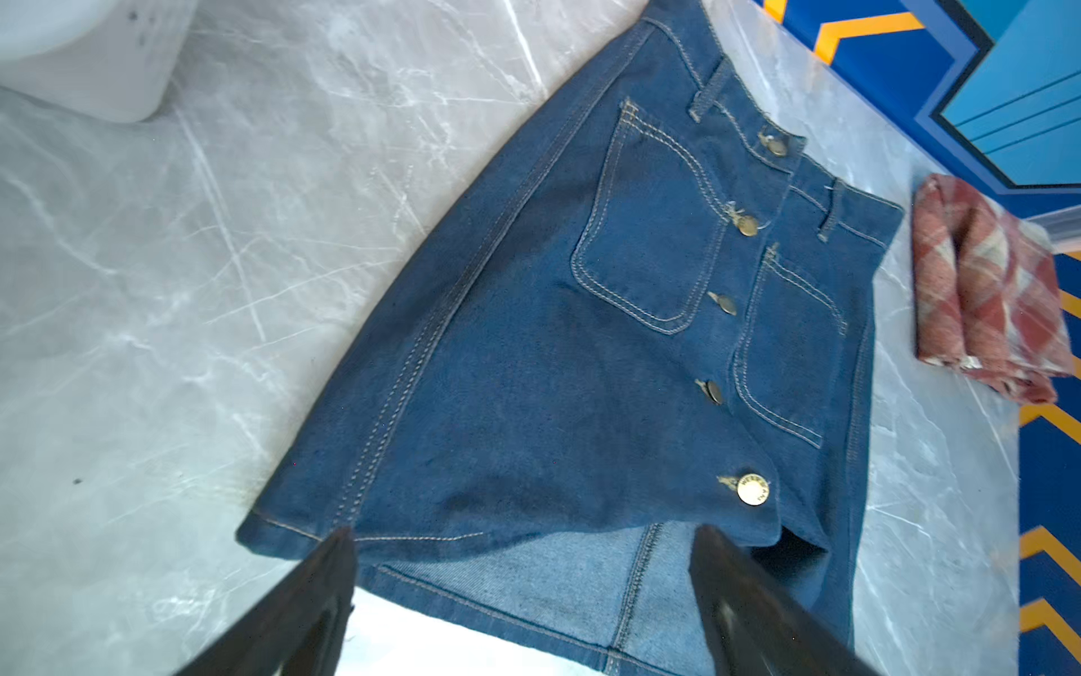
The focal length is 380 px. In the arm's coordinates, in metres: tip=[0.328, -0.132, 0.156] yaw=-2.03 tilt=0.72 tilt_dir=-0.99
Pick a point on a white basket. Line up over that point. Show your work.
White basket: at (92, 57)
Going straight down, the gripper lands at: (427, 459)
Error right in the picture ≈ -0.130 m
Error up in the picture ≈ 0.144 m
Picture right, in the arm's axes = (cos(yaw), sin(yaw)) = (cos(-2.03), sin(-2.03)) = (-0.443, -0.896)
Picture up, in the arm's axes = (-sin(yaw), cos(yaw)) = (0.896, -0.443)
Move = error right * picture right + error up * picture up = -0.130 * (-0.443, -0.896) + 0.144 * (0.896, -0.443) = (0.187, 0.053) m
Goal = tip + move = (0.328, -0.132) + (0.187, 0.053) = (0.515, -0.079) m
Length of the move = sqrt(0.187^2 + 0.053^2) = 0.194 m
Already lined up (within 0.02 m)? 0.194 >= 0.02, so no
